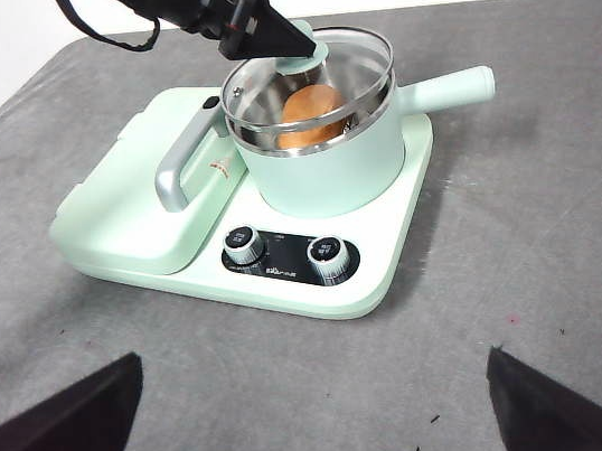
up or down in the cam view to aim at the tan-brown potato at (311, 113)
Return JSON.
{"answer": "up"}
By how much, and which way, is the tan-brown potato at (311, 113) off to the side of the gripper? (in centimeters) Return JSON. Use signs: + is right.
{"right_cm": -0.3}
How far in front of the tool tip does the steamer at (328, 170) sit along the tool axis, ignoring sideways offset? (in centimeters) Return JSON.
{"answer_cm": 31.7}
What forward advance puts the fingertips level with the tan-brown potato at (311, 113)? (in centimeters) Return JSON.
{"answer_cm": 33.9}
Verify: TCP axis passes within 1 cm of the steamer at (328, 170). Return JSON.
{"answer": false}
